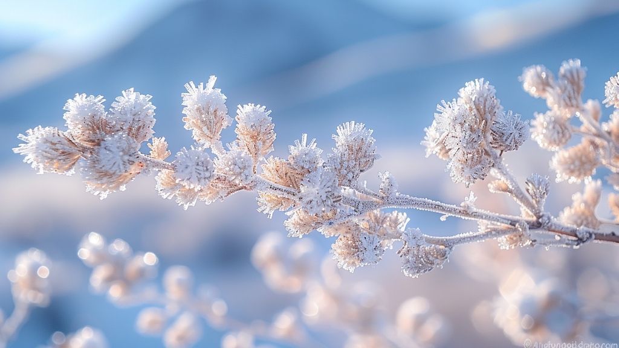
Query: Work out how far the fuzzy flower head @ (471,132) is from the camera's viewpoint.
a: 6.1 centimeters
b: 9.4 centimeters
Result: b
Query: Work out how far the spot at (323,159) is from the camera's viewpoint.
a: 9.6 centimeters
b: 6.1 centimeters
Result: a
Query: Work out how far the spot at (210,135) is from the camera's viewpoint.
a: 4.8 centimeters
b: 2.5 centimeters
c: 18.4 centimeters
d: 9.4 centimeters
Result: d
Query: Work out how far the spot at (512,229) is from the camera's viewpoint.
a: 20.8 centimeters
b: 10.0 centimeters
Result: b
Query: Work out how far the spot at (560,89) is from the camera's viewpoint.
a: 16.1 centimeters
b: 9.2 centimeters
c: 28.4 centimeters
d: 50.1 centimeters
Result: b
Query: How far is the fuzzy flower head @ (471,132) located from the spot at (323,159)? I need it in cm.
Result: 2.2 centimeters
